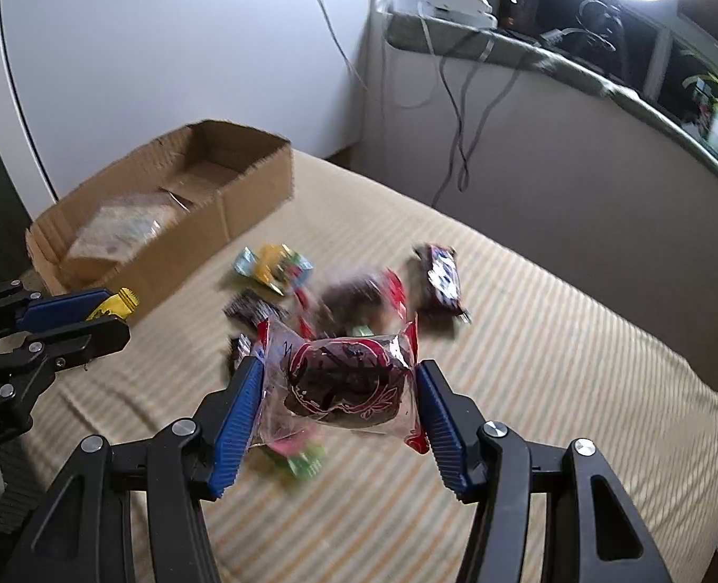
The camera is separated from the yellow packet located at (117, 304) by 13 centimeters.
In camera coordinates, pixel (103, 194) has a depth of 26 centimeters.
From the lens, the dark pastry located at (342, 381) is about 10 centimeters away.
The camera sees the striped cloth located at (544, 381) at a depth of 22 centimeters.
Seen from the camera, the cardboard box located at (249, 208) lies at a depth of 28 centimeters.
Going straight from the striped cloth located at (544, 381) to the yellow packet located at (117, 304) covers 29 centimeters.
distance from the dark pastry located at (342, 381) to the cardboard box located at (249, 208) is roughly 22 centimeters
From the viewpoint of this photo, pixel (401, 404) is 10 centimeters away.
